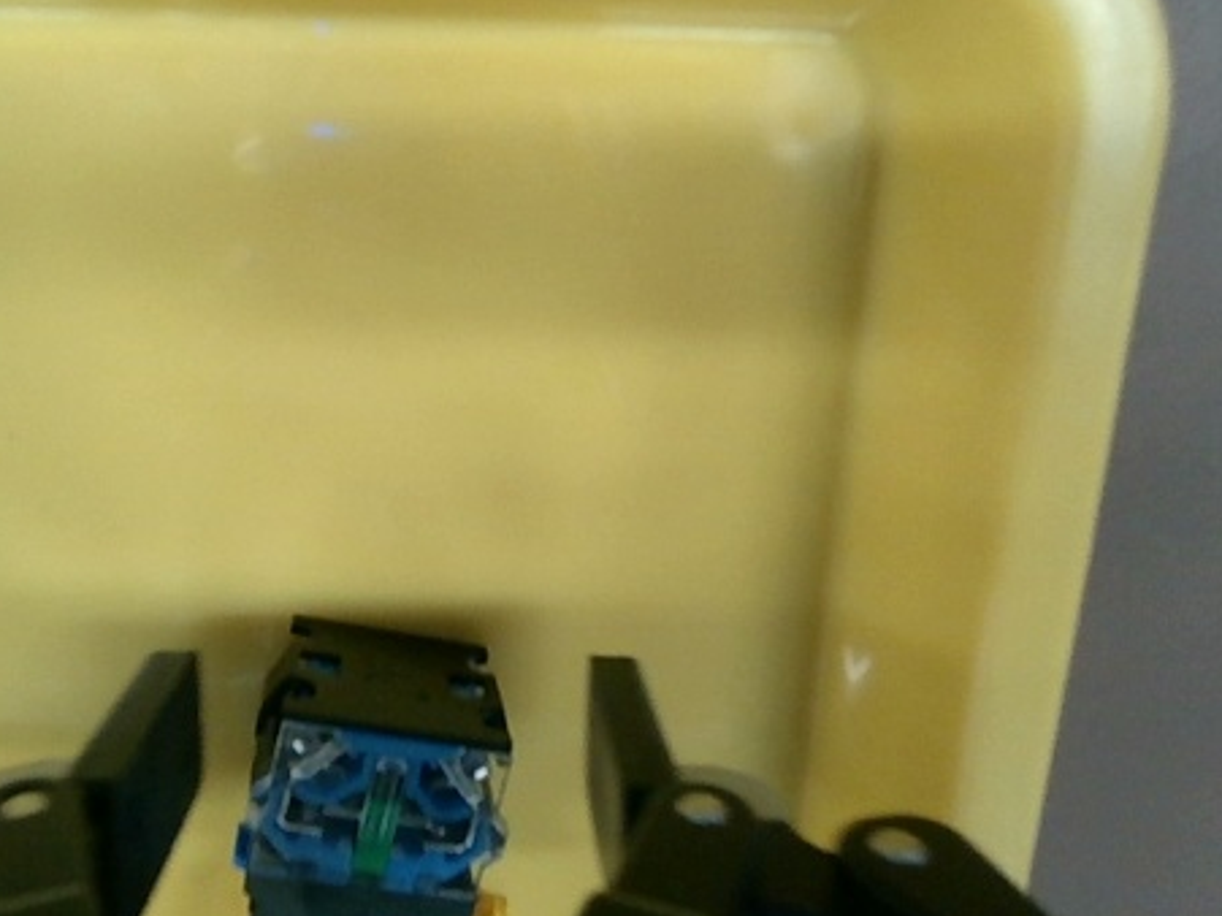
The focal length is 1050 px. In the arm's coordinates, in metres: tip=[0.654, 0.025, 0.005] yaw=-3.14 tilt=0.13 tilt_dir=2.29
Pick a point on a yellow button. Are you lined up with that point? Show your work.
Yellow button: at (377, 800)
Where the gripper would land: (401, 708)
Error right in the image: about -0.004 m
Error up in the image: about -0.002 m
Image right, in the arm's axes = (cos(yaw), sin(yaw)) = (cos(-3.14), sin(-3.14)) = (-1.000, -0.002)
Image up, in the arm's axes = (-sin(yaw), cos(yaw)) = (0.002, -1.000)
Move = error right * image right + error up * image up = -0.004 * (-1.000, -0.002) + (-0.002) * (0.002, -1.000) = (0.004, 0.002) m
Target = tip + move = (0.654, 0.025) + (0.004, 0.002) = (0.658, 0.027) m
Length of the move = sqrt(0.004^2 + 0.002^2) = 0.004 m
Lined up (within 0.02 m)? 0.004 < 0.02, so yes
